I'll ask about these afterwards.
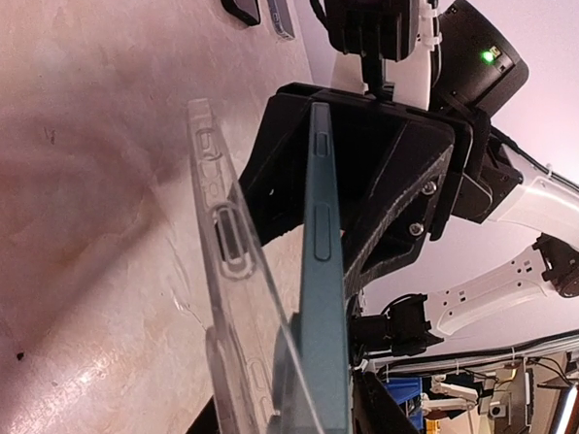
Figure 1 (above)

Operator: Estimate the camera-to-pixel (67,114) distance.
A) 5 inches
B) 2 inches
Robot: A)
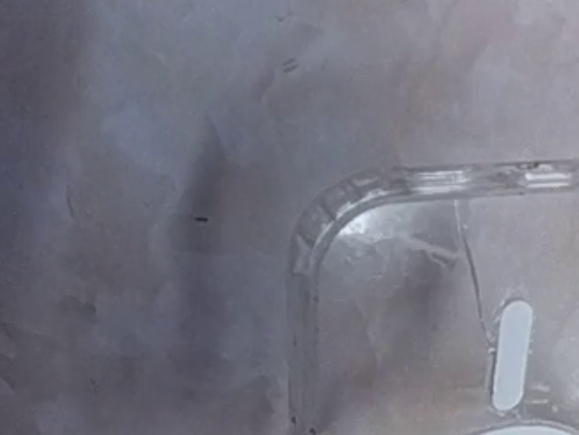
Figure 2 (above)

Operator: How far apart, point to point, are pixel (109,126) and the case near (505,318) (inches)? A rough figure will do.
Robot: 4 inches
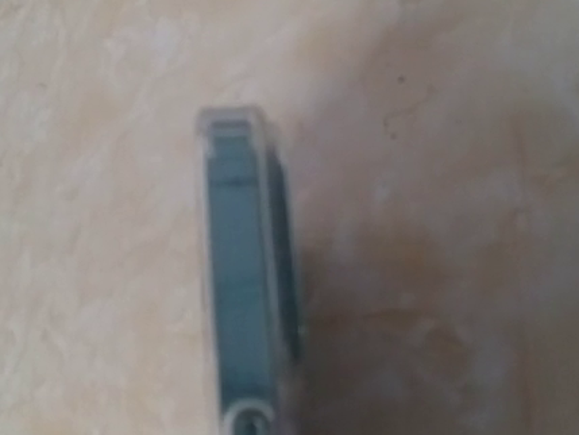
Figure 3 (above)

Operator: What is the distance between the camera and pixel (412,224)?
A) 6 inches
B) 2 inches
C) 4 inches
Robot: A)
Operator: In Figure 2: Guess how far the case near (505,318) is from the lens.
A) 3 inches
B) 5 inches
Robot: B)
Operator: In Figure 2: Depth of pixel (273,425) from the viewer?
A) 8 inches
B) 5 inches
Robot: B)
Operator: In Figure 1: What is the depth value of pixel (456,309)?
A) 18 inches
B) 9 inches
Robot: A)
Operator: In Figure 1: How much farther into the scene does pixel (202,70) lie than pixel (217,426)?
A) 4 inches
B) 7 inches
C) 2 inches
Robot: B)
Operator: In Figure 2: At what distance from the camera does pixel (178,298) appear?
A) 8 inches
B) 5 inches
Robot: B)
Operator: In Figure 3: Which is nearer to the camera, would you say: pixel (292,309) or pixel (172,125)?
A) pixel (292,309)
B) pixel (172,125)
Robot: A)
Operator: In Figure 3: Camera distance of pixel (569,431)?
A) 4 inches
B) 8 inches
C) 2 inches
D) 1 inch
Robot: A)
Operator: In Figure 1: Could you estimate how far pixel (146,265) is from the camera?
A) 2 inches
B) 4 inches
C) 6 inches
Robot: C)
